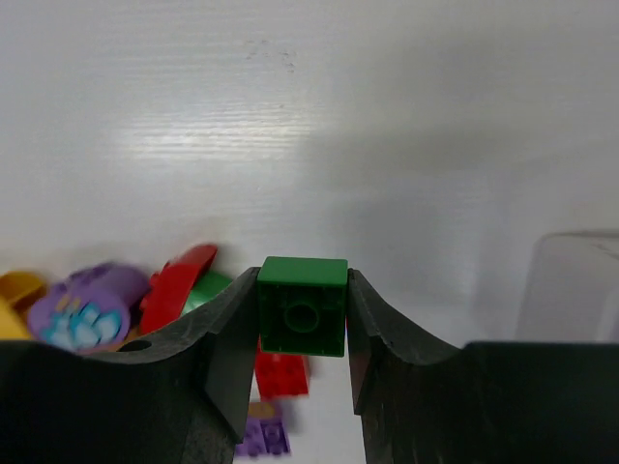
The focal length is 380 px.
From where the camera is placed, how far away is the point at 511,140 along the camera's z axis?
0.208 m

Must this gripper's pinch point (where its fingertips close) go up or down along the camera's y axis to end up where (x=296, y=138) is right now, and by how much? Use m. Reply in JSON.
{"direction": "up", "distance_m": 0.070}

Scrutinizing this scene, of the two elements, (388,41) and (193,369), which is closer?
(193,369)

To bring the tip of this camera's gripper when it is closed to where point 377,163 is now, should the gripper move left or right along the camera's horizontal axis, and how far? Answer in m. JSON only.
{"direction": "right", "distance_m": 0.040}

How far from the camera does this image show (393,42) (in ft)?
0.647

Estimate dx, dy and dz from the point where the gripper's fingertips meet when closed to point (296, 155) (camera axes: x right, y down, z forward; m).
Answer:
(-0.006, -0.061, 0.067)

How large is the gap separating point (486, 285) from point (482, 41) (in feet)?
0.455

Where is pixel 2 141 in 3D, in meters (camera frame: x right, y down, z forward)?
(-0.188, -0.052, 0.223)

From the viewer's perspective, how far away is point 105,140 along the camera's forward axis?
0.220m

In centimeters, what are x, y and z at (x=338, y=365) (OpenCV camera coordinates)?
(1.3, 9.2, 25.4)

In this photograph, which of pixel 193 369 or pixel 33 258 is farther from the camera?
pixel 33 258

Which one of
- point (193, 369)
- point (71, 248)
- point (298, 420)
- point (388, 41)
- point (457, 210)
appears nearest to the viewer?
point (193, 369)

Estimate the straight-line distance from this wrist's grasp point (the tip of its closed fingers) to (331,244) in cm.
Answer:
8.3

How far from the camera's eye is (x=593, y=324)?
0.531 ft

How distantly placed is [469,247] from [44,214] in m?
0.262

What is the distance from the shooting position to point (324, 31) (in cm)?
19.8

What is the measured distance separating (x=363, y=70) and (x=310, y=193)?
73mm

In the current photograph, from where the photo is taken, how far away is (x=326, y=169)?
21.8 cm

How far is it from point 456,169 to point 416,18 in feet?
0.270

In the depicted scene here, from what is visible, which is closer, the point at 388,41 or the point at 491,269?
the point at 388,41

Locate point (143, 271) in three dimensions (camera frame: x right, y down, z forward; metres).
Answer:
(-0.112, 0.027, 0.242)

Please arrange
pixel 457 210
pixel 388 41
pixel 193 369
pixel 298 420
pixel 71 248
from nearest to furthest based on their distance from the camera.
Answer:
pixel 193 369 < pixel 388 41 < pixel 457 210 < pixel 71 248 < pixel 298 420

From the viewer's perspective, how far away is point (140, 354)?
0.220 feet

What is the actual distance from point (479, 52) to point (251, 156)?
13.4 centimetres

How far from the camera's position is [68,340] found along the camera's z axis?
8.79 inches

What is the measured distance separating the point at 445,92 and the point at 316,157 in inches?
3.05

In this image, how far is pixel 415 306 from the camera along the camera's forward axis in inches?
9.40
